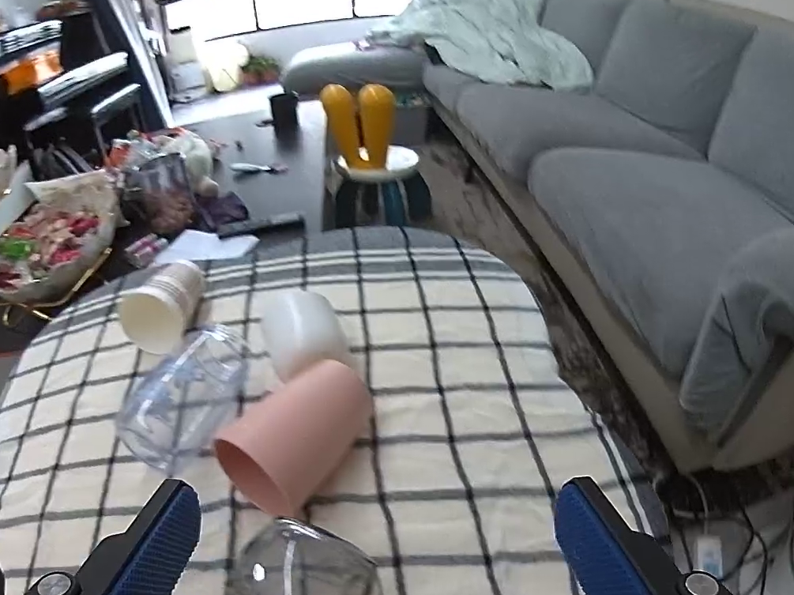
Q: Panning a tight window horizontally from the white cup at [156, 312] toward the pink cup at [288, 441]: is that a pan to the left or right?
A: Right
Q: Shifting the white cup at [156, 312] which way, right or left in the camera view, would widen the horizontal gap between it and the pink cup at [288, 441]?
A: Left
